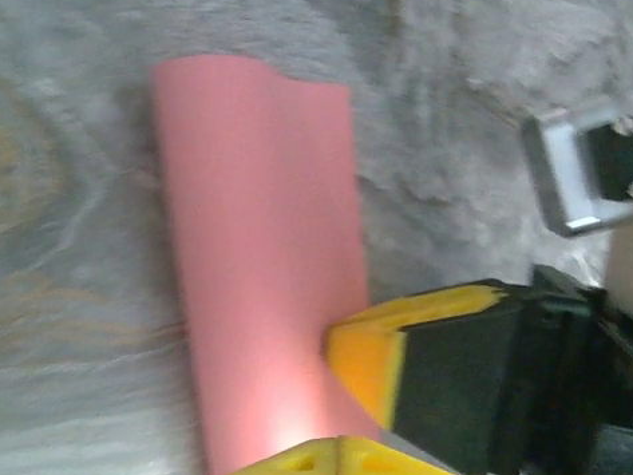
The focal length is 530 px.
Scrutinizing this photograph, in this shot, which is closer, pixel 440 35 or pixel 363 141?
pixel 363 141

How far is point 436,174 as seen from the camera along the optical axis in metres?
0.245

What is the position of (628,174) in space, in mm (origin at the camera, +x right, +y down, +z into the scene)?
(92, -19, 153)

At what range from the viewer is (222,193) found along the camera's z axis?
0.159 m

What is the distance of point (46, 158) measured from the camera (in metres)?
0.136

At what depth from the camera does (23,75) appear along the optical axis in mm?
133

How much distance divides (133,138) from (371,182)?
99mm

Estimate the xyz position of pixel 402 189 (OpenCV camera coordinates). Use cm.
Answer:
(3.7, -2.1, 22.9)

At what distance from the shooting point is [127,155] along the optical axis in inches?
5.90

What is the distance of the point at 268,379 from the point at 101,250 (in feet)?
0.223

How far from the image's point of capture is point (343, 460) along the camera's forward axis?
0.251 ft

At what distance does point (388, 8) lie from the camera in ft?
0.725

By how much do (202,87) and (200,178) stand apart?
0.026m

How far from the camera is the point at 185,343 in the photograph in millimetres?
162

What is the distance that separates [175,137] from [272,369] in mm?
81

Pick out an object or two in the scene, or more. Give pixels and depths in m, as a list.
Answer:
- strip (260, 217): 0.169 m

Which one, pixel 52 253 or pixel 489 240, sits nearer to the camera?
pixel 52 253

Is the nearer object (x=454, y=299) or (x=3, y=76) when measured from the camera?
(x=3, y=76)
